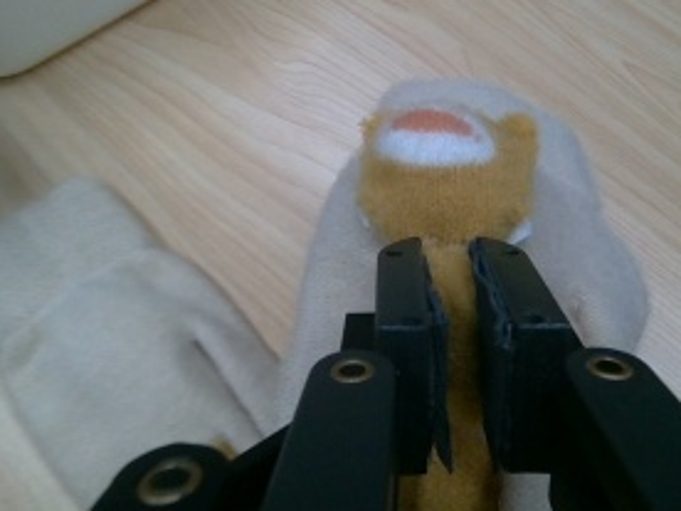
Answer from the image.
Input: What's the z-distance of the spot at pixel x=297, y=169 from the camera, in inches? Return JSON.
Output: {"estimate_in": 10.8}
Input: What's the z-distance of the spot at pixel x=482, y=23 from the camera, in inches? Return JSON.
Output: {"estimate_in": 12.1}
Input: What's the z-distance of the spot at pixel x=176, y=240 from the camera, in inches? Return JSON.
Output: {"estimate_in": 10.3}
